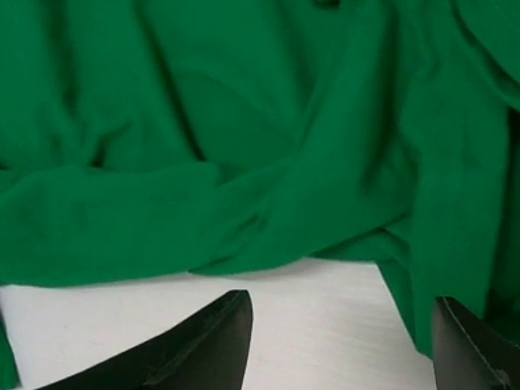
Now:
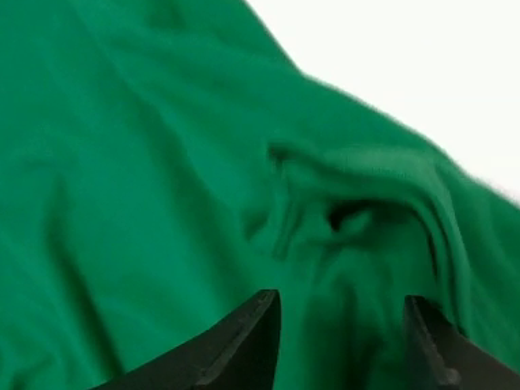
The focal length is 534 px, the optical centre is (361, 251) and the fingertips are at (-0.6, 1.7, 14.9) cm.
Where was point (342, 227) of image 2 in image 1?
out of view
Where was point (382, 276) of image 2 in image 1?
out of view
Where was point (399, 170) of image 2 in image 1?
out of view
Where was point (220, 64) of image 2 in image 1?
out of view
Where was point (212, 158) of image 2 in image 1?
out of view
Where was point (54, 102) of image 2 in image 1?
out of view
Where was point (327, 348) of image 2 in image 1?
[371, 68]
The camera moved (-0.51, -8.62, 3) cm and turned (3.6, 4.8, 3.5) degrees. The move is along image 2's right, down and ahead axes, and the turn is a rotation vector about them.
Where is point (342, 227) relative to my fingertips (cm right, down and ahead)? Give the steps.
Match in image 1: out of view, so can't triangulate
Depth ≈ 16.1 cm
Right of the camera = (x − centre x) × depth ÷ focal length = (342 − 361) × 16.1 ÷ 534 = -0.6 cm
Down from the camera = (y − centre y) × depth ÷ focal length = (227 − 251) × 16.1 ÷ 534 = -0.7 cm
Offset = (right, down, depth) − fingertips = (-0.6, -0.7, 16.1) − (-0.6, 1.7, 14.9) = (0.0, -2.4, 1.2) cm
Is that point where the fingertips would close? no
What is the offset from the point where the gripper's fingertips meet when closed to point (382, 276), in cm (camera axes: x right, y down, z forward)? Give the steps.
Match in image 1: out of view, so can't triangulate
Depth ≈ 16.1 cm
Right of the camera = (x − centre x) × depth ÷ focal length = (382 − 361) × 16.1 ÷ 534 = 0.6 cm
Down from the camera = (y − centre y) × depth ÷ focal length = (276 − 251) × 16.1 ÷ 534 = 0.8 cm
Offset = (right, down, depth) − fingertips = (0.6, 0.8, 16.1) − (-0.6, 1.7, 14.9) = (1.2, -0.9, 1.2) cm
Is that point where the fingertips would close? maybe
